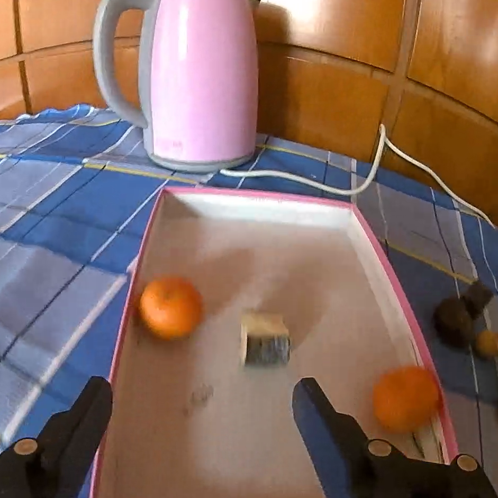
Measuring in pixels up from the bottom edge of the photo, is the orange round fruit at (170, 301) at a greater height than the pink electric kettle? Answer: no
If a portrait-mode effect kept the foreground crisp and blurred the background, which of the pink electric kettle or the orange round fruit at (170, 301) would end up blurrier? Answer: the pink electric kettle
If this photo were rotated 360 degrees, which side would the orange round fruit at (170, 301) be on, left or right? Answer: left
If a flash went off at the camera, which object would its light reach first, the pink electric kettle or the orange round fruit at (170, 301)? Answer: the orange round fruit
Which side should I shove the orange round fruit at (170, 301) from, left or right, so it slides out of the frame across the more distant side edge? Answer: left
